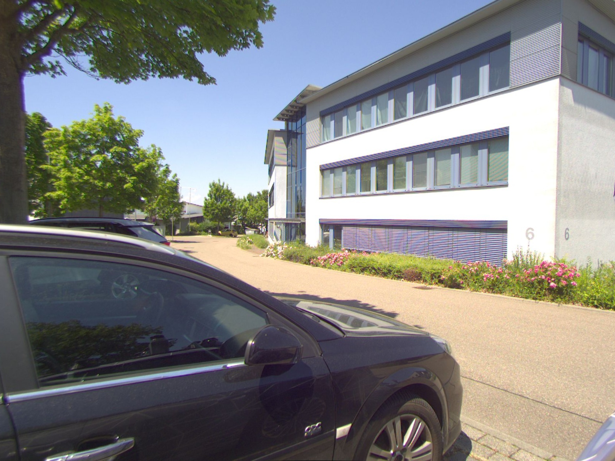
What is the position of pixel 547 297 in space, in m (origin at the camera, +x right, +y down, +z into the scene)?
(5.55, 1.50, 8.69)

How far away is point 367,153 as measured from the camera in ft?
64.6

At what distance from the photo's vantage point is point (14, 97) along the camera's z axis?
434cm

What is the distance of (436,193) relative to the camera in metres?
16.0

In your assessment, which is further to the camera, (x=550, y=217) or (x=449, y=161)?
(x=449, y=161)

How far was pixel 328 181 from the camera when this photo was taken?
22931mm

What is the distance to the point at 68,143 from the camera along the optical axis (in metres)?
21.8

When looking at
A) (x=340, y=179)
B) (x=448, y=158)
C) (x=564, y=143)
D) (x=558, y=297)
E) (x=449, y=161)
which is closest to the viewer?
(x=558, y=297)

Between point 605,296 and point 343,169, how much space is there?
15304mm

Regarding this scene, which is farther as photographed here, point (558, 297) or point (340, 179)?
point (340, 179)

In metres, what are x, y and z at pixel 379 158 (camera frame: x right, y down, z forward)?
(3.66, -3.53, 19.19)

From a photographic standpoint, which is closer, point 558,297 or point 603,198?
point 558,297

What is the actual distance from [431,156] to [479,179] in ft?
8.47

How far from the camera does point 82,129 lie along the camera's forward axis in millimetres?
21761

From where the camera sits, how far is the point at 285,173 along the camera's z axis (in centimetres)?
3275

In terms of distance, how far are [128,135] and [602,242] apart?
24.1 metres

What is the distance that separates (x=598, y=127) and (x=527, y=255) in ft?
21.2

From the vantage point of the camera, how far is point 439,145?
15763 millimetres

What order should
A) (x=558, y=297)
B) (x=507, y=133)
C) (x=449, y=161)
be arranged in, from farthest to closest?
1. (x=449, y=161)
2. (x=507, y=133)
3. (x=558, y=297)

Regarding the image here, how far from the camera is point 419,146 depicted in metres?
16.8

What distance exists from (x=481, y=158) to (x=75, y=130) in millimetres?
20787

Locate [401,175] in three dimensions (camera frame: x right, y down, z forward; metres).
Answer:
(4.47, -2.52, 18.00)

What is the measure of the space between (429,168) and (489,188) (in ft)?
10.2
